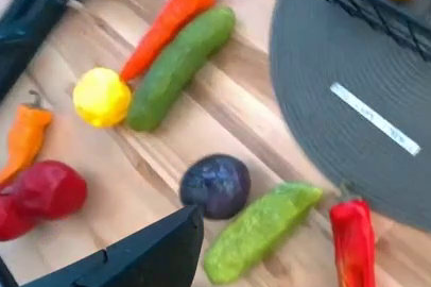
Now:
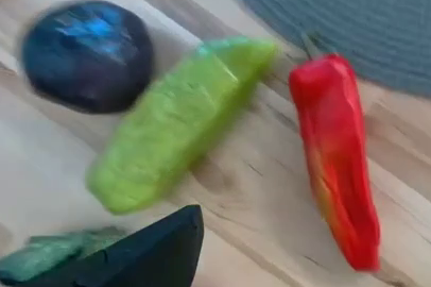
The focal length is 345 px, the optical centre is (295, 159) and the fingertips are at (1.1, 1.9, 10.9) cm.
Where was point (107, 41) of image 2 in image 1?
[226, 183]
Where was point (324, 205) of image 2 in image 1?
out of view
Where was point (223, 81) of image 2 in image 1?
[288, 210]
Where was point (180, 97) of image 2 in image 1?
[262, 217]
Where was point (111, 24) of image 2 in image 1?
[230, 173]
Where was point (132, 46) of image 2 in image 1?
[238, 186]
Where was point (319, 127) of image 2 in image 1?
[344, 245]
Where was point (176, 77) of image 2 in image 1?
[261, 205]
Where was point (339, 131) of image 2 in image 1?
[356, 250]
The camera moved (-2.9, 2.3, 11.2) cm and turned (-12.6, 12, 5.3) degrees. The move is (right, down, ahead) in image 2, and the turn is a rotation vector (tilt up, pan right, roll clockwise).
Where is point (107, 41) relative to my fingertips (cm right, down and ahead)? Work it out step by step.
In image 1: (226, 183)
Lens distortion: small
With the camera's turn undone = (226, 183) rotated by (12.6, -12, -5.3) degrees = (144, 116)
Disparity in y = 116 − 41 = 75 px
Pixels from centre = 116 − 159 = -43 px
Depth = (focal length × move down − pixels from centre × move ahead) ÷ disparity = (345 × 2.3 − (-43) × 11.2) ÷ 75 = (793.5 − (-481.6)) ÷ 75 = 1275.1 ÷ 75 = 17.0 cm
Right of the camera = (x − centre x) × depth ÷ focal length = (107 − 295) × 17.0 ÷ 345 = -9.3 cm
Down from the camera = (y − centre y) × depth ÷ focal length = (41 − 159) × 17.0 ÷ 345 = -5.8 cm
From the fingertips = (right, down, depth) − fingertips = (-9.3, -5.8, 17.0) − (1.1, 1.9, 10.9) = (-10.4, -7.7, 6.1) cm
Between the fingers? no
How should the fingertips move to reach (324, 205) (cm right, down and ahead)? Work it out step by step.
In image 1: out of view, so can't triangulate
Depth ≈ 18.5 cm
Right of the camera = (x − centre x) × depth ÷ focal length = (324 − 295) × 18.5 ÷ 345 = 1.6 cm
Down from the camera = (y − centre y) × depth ÷ focal length = (205 − 159) × 18.5 ÷ 345 = 2.5 cm
From the fingertips = (right, down, depth) − fingertips = (1.6, 2.5, 18.5) − (1.1, 1.9, 10.9) = (0.5, 0.6, 7.6) cm
Between the fingers? no
